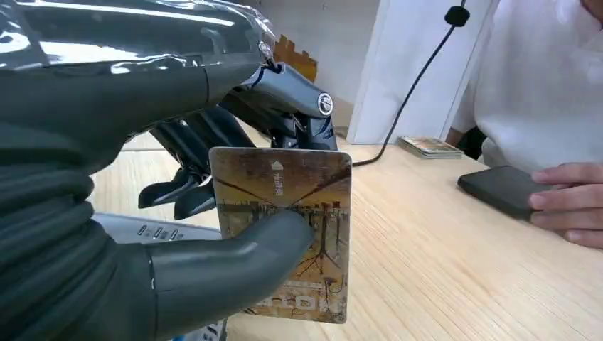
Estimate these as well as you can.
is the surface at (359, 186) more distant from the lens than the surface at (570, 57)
No
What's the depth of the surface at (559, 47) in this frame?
43.0 cm
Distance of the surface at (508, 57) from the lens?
49.4 cm
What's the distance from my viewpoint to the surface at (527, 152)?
49.7 cm
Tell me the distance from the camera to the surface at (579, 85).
42.4 cm
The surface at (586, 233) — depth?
27.9 cm
